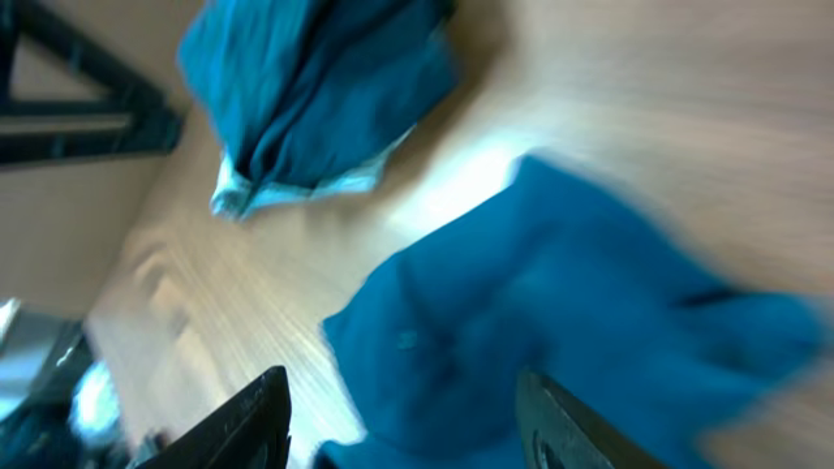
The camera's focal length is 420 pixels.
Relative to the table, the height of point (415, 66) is 59 mm.
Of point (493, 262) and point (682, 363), point (493, 262) is higher.
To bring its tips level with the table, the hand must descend 193 mm.
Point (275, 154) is 79 mm above the table.
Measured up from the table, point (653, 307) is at 39 mm.
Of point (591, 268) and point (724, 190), point (724, 190) is lower.
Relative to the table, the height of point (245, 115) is 108 mm.
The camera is 275 mm above the table.
